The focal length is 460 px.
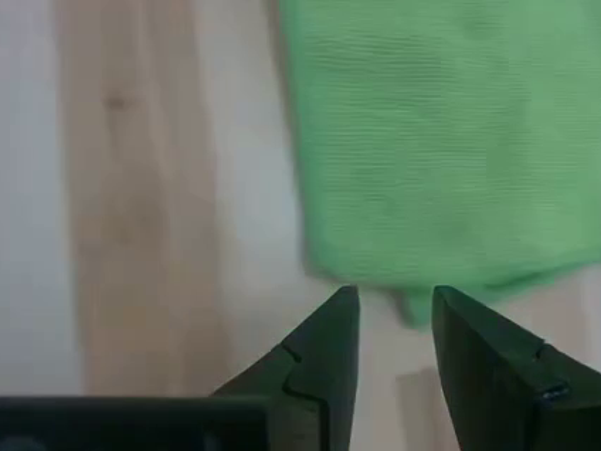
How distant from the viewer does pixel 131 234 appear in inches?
5.47

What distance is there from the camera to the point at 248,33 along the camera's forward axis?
155mm

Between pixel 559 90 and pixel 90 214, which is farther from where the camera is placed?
pixel 559 90

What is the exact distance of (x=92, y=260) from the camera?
13.6cm

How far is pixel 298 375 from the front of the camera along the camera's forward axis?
0.212 feet

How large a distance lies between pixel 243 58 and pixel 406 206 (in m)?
0.074

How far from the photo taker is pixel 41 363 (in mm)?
130

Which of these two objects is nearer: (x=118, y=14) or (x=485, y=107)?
(x=118, y=14)

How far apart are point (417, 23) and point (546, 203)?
88mm

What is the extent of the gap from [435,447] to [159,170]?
128 millimetres

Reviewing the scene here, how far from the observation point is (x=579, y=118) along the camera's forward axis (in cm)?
18.7

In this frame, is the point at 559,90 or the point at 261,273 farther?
the point at 559,90

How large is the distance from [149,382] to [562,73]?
0.197 m

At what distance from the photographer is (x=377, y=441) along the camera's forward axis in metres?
0.149

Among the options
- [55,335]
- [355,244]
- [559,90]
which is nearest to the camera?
[55,335]

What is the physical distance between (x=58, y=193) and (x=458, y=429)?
0.391 feet

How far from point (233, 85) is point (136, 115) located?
31 mm

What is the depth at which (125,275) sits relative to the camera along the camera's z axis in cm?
13.7

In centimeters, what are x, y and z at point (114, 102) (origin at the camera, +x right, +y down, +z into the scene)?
(-5.4, -3.6, 14.2)

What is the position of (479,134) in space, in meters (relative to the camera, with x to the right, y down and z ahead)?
(0.070, -0.036, 0.172)

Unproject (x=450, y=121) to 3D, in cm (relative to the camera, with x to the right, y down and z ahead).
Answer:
(5.7, -4.0, 17.0)

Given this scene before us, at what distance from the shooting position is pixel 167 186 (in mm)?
143

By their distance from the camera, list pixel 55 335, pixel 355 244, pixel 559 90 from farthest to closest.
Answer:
pixel 559 90
pixel 355 244
pixel 55 335
